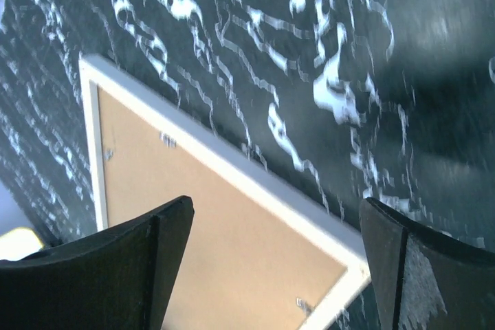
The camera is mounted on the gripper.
Operator: Does the brown backing board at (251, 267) lie on the left-hand or right-hand side of the gripper? Reply in plain English.
Robot: Looks like left.
Operator: how far forward along the tool axis is the brown backing board relative to the finger tips
No need to be exact. Reply in plain English.
Robot: Something like 0.04m.
